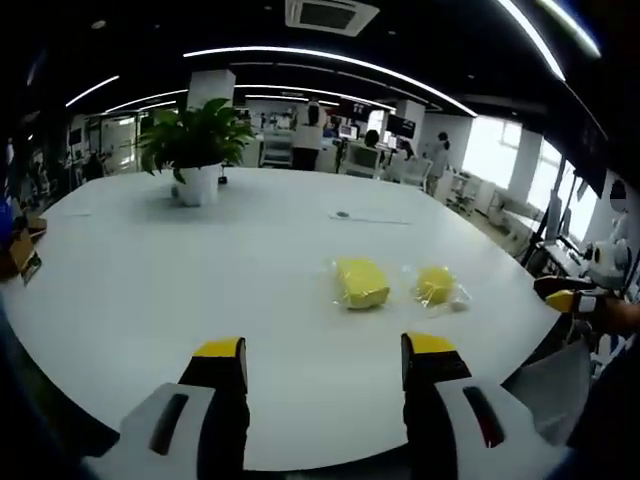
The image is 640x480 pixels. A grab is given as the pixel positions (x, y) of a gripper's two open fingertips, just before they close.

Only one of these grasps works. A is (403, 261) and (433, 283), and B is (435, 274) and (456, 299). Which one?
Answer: B

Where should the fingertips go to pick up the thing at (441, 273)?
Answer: [[415, 277], [450, 298]]

